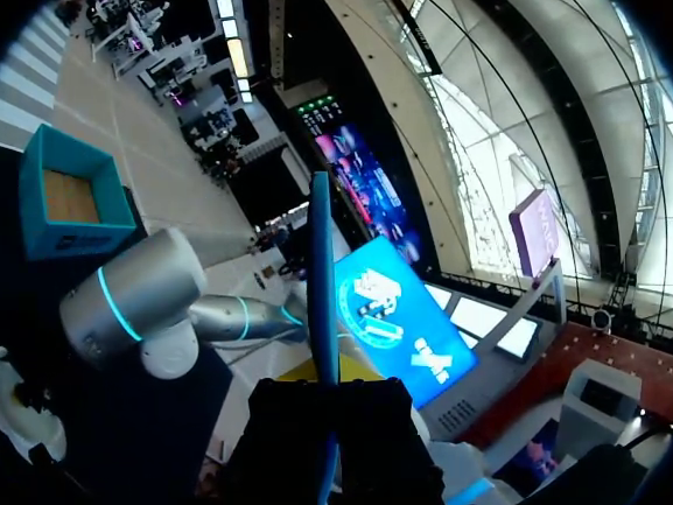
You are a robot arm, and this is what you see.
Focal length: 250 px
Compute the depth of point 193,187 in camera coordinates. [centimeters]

Approximately 434.2cm.

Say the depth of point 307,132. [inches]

Approximately 279.5in.

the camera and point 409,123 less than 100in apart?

No.

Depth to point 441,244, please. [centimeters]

Approximately 661.5cm.

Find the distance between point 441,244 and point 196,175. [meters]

Approximately 6.671m.

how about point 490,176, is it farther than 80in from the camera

Yes.

